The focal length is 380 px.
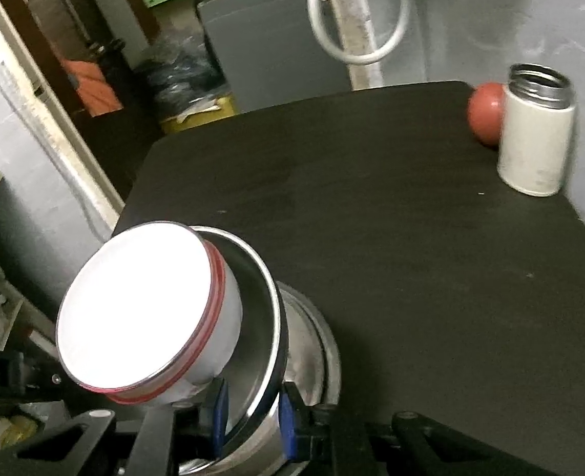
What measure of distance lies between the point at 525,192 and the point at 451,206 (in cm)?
8.0

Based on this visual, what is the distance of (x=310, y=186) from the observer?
0.378 m

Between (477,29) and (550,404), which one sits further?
(477,29)

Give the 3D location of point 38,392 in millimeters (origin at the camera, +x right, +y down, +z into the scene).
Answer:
(-117, 68, 135)

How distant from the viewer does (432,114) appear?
0.434 m

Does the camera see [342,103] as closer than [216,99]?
Yes

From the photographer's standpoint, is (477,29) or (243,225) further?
(477,29)

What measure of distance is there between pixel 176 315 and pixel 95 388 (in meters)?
0.044

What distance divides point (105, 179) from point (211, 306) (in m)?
0.969

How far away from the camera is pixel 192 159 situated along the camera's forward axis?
48.5 centimetres

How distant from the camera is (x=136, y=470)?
2.17 inches

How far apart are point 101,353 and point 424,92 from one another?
50.5 centimetres

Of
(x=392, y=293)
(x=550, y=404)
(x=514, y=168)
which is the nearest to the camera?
(x=550, y=404)

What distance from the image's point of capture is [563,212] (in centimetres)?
28.2

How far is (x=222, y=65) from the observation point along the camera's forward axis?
3.495 feet

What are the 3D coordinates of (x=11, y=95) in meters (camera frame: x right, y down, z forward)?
(-0.653, -0.378, 0.682)

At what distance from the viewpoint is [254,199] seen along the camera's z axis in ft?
1.264

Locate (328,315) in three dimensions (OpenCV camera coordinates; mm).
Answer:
(26, 54, 265)

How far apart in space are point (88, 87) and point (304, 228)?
154.0cm

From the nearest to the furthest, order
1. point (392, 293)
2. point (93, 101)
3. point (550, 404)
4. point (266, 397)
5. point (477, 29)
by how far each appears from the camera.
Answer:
point (266, 397)
point (550, 404)
point (392, 293)
point (477, 29)
point (93, 101)

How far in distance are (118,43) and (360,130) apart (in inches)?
50.40

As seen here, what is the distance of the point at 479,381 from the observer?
0.203 meters

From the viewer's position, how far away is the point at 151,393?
125 millimetres
